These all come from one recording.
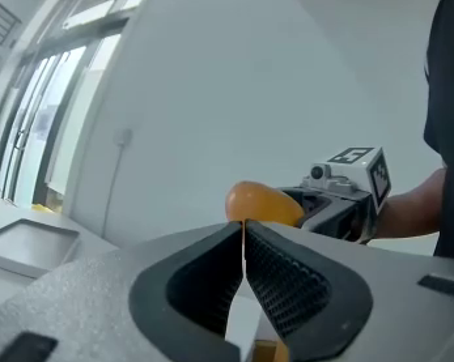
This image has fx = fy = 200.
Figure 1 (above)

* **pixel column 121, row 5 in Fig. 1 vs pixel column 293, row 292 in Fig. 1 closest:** pixel column 293, row 292 in Fig. 1
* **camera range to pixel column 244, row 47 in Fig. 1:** 86.2 cm
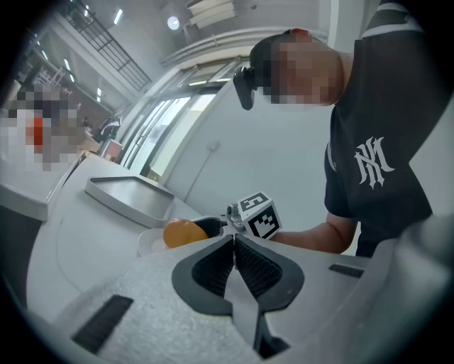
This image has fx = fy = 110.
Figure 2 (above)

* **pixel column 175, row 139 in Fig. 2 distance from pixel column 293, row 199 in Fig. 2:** 190.6 cm
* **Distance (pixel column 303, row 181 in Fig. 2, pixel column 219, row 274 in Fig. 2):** 76.8 cm
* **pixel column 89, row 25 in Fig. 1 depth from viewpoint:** 164.6 cm
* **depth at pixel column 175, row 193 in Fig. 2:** 93.3 cm
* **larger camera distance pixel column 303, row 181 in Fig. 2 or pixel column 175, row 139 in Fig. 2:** pixel column 175, row 139 in Fig. 2
